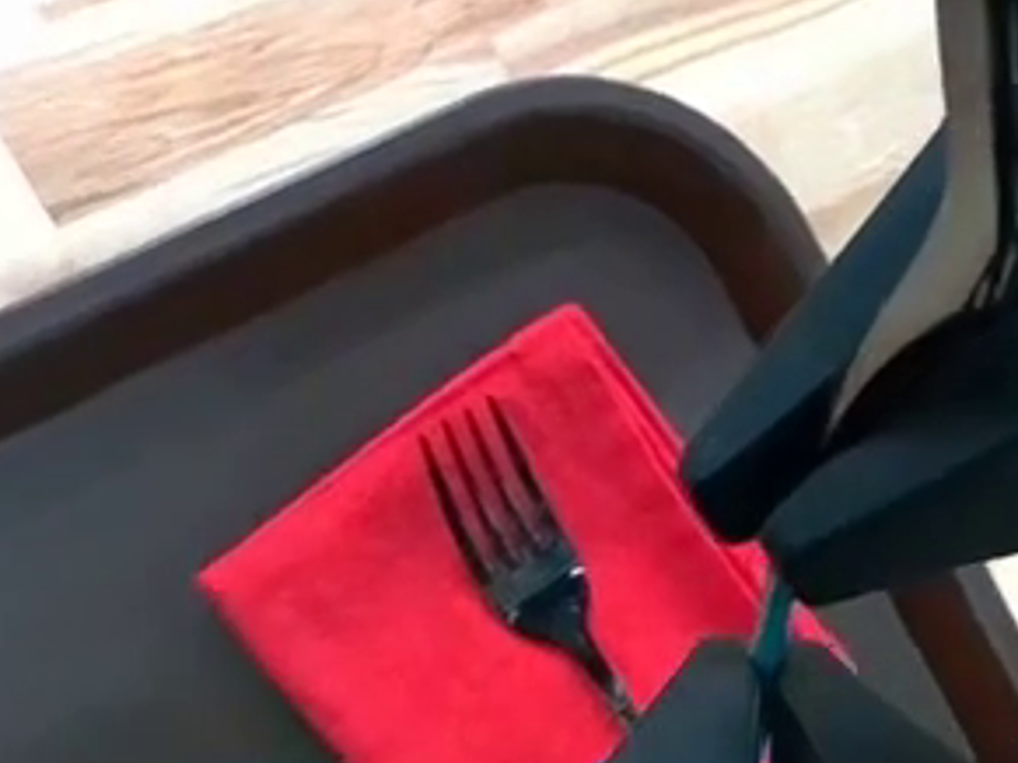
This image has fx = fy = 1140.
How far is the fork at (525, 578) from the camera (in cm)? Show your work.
Actual size ≈ 2.4 cm
Edges: (487, 597), (574, 554)
Size in pixels = √((574 - 487)² + (597 - 554)²) = 97 px
Distance = focal length × actual size / size in pixels = 1140 × 2.4 / 97 = 28.2 cm
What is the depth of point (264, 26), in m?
0.279
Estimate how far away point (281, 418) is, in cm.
27.2
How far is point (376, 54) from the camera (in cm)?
28.7
